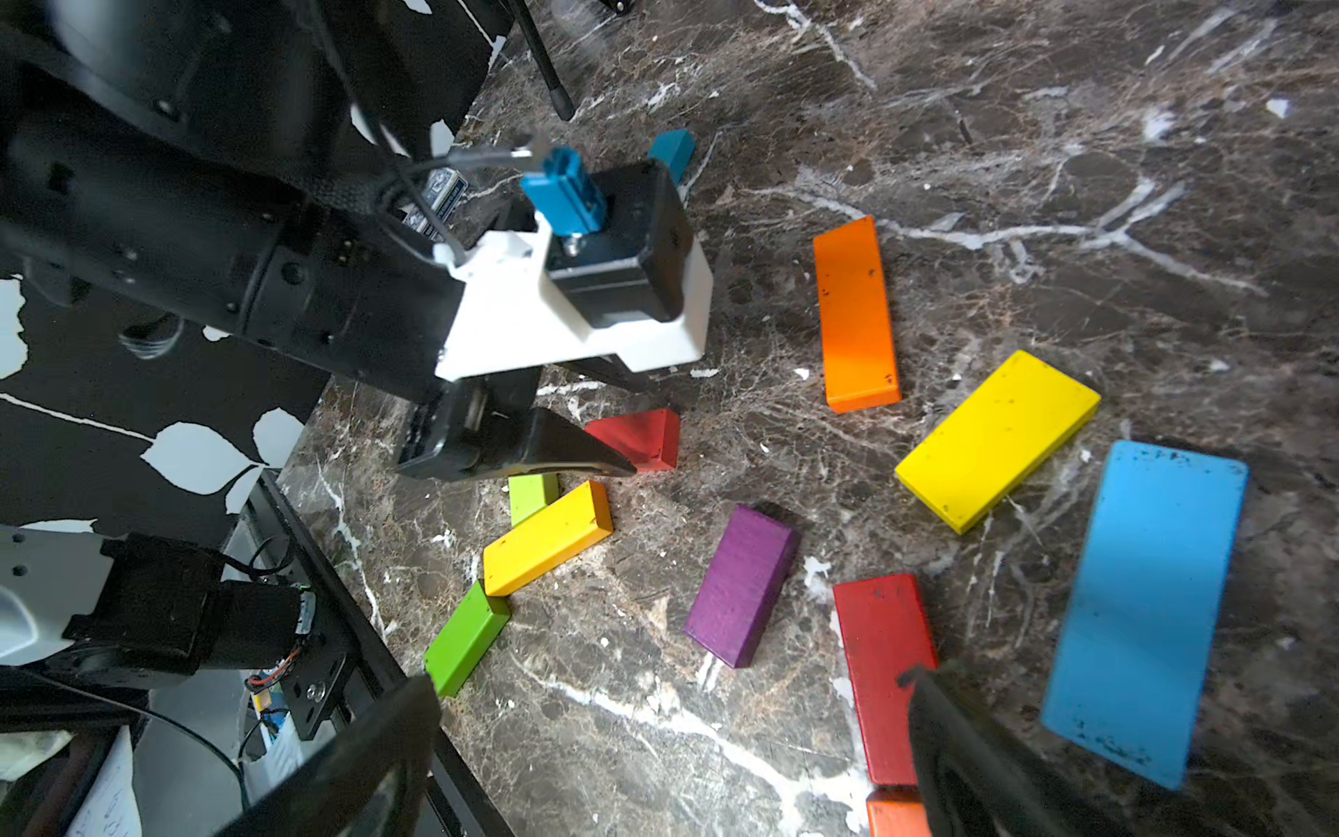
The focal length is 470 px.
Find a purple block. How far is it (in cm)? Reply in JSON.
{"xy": [755, 553], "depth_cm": 20.2}
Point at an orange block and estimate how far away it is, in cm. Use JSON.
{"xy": [853, 298], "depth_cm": 21.7}
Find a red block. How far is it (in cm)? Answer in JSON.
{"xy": [881, 614], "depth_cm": 16.9}
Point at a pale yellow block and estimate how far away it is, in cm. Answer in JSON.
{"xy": [1025, 411], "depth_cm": 16.5}
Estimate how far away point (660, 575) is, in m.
0.241
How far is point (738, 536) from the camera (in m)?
0.209
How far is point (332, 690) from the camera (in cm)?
35.2
